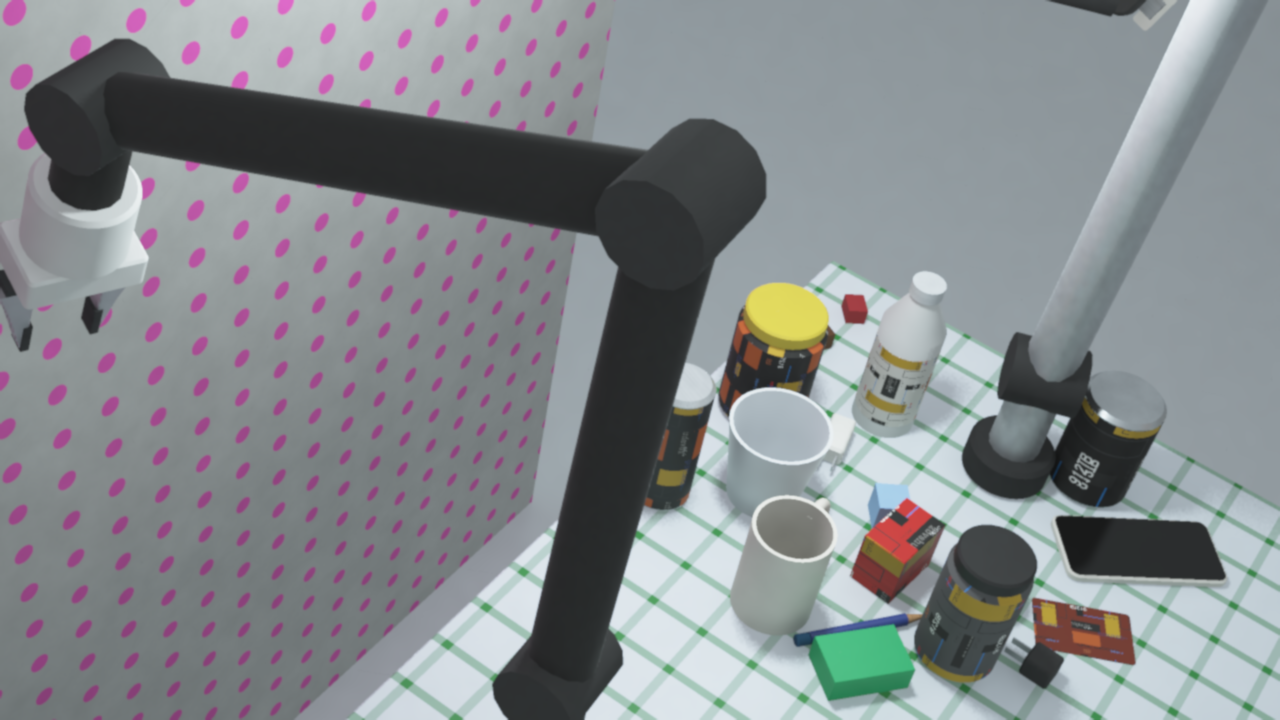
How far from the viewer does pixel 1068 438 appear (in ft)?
5.041

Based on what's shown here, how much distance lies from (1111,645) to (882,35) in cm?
203.9

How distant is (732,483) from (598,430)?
1.863 ft

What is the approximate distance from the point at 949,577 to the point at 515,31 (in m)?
0.666

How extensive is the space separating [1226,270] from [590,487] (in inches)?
87.58

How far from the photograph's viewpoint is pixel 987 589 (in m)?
1.308

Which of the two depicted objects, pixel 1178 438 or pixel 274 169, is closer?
pixel 274 169

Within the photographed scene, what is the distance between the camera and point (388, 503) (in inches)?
75.49

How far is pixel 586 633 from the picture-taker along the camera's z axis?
1041 mm

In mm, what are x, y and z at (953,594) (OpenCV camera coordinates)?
(243, 182, 1331)

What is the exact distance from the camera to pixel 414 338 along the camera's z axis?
1.768 meters

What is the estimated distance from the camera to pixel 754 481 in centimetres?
144.6

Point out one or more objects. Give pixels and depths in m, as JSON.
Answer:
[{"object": "jar", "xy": [975, 603], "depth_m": 1.318}, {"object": "bottle", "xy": [902, 359], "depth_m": 1.515}]

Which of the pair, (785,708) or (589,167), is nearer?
(589,167)

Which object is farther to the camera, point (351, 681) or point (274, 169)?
point (351, 681)

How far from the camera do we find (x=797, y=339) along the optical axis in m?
1.479

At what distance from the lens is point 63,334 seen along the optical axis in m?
1.282

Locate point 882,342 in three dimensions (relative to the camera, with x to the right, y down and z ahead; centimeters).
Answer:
(21.6, -1.6, 152.3)
